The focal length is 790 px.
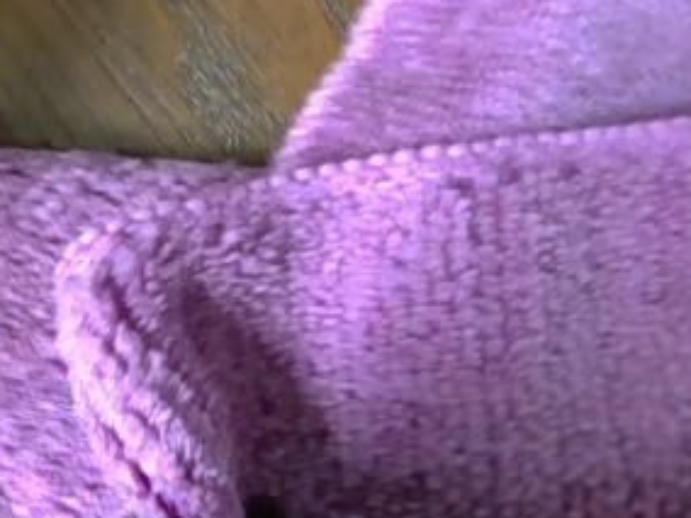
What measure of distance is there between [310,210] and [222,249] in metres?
0.013

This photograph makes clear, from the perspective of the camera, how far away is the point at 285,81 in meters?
0.112

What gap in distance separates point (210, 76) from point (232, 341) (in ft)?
0.128

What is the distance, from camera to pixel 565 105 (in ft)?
0.367

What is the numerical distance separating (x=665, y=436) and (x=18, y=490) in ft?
0.286

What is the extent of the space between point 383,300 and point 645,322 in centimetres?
3.5

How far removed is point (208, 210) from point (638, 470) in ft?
0.217

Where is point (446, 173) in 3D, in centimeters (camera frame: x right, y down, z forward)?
(1.3, -1.1, 10.7)

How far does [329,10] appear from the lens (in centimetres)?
11.2

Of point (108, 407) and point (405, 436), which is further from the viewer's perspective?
point (405, 436)

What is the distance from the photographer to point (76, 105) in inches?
4.34

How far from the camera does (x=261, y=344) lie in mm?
101

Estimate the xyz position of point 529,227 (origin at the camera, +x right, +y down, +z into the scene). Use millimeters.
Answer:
(23, -4, 109)

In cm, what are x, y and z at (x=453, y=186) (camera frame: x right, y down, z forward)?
(1.4, -1.0, 10.7)

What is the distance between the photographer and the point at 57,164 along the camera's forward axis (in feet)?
0.351

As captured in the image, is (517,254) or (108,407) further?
(517,254)

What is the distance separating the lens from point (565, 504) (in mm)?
111

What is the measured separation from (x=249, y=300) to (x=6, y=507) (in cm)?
4.6

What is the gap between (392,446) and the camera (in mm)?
106

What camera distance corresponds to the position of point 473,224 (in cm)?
10.8
